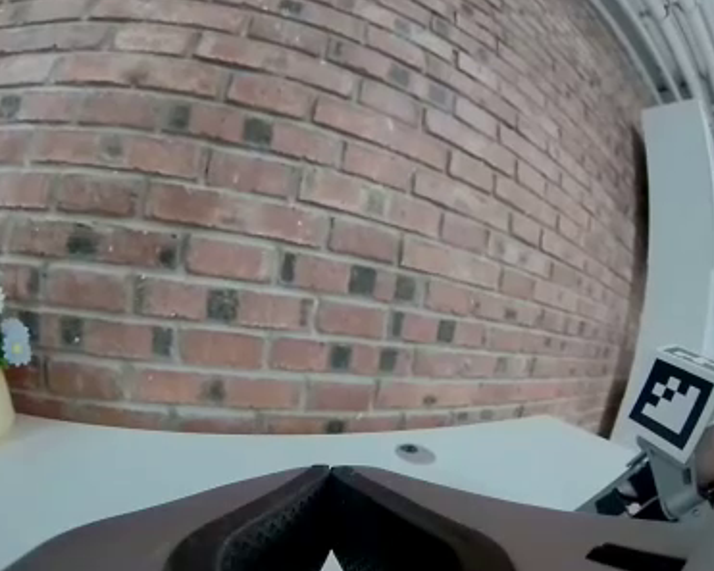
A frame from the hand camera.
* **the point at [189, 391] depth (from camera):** 32.4 centimetres
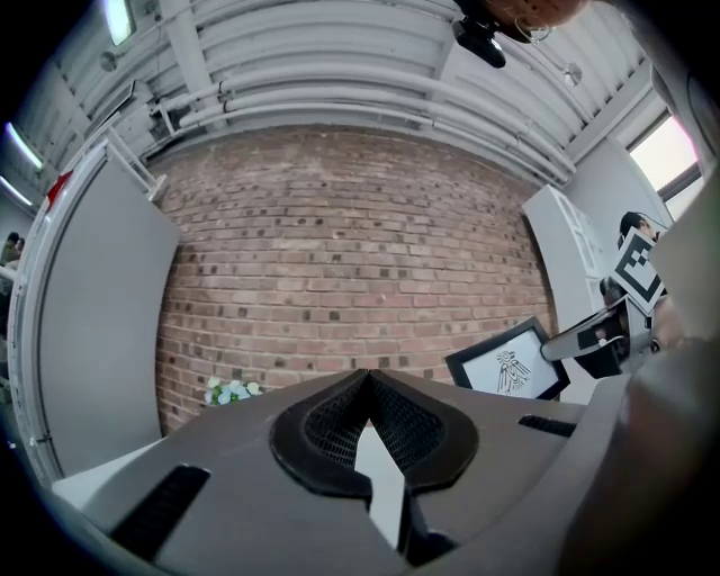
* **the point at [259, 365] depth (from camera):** 52.9 centimetres
